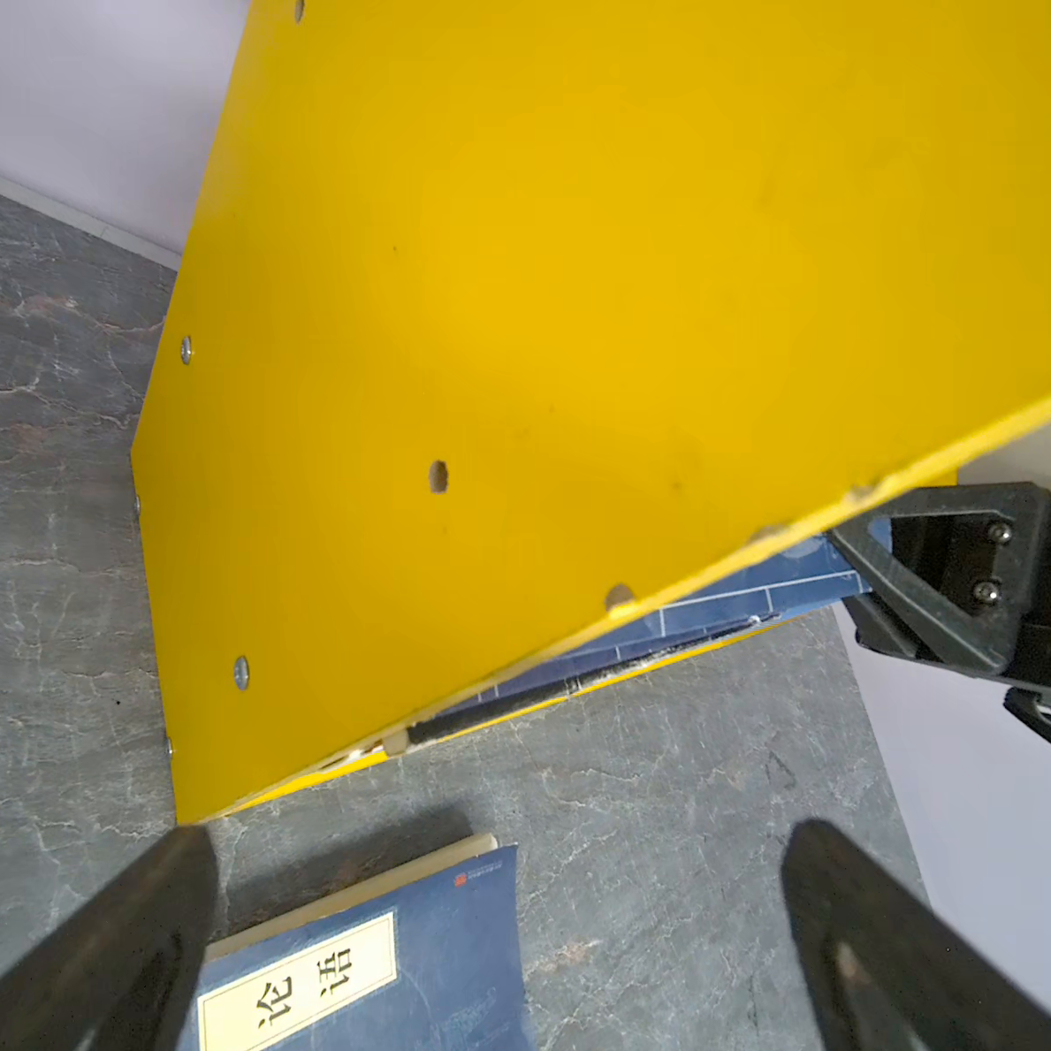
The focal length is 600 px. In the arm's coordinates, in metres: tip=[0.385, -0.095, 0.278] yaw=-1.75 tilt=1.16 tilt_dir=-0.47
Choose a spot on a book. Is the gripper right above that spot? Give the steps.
Book: at (386, 974)
Going straight down, the gripper lands at: (156, 934)
Gap right in the picture ≈ 0.107 m
Gap up in the picture ≈ -0.014 m
Picture right, in the arm's axes = (cos(yaw), sin(yaw)) = (cos(-1.75), sin(-1.75)) = (-0.178, -0.984)
Picture up, in the arm's axes = (-sin(yaw), cos(yaw)) = (0.984, -0.178)
Move = gap right × picture right + gap up × picture up = 0.107 × (-0.178, -0.984) + (-0.014) × (0.984, -0.178) = (-0.033, -0.103) m
Goal = tip + move = (0.385, -0.095) + (-0.033, -0.103) = (0.352, -0.198) m
Distance to move = √((-0.033)² + (-0.103)²) = 0.108 m
Lined up (within 0.02 m)? 0.108 ≥ 0.02, so no
